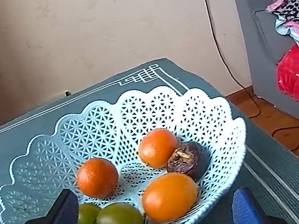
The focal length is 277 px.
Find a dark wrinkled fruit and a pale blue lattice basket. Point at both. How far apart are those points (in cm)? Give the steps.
Dark wrinkled fruit: pixel (187, 159), depth ≈ 23.1 cm
Pale blue lattice basket: pixel (33, 156), depth ≈ 26.7 cm
Difference in the image plane ≈ 15.4 cm
Depth difference = 26.7 - 23.1 = 3.6 cm
Straight-line distance = sqrt(difference in the image plane^2 + depth difference^2) = sqrt(15.4^2 + 3.6^2) = 15.8 cm
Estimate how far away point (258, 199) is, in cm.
20.9
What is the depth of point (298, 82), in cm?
128.4
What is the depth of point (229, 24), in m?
1.611
